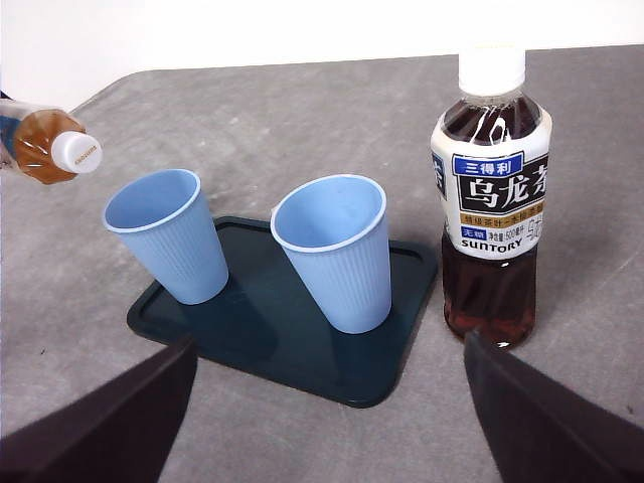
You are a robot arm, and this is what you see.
Of the cup or the bottle at [490, 140], which one would someone be wrong to call the one on the left in this photo?

the bottle

The cup should sit in the middle of the final image. Trimming is not allowed, only adding canvas: which side, right or left?

left

If this photo were flipped left-to-right, on which side would the bottle at [490, 140] appear, left or right?

left

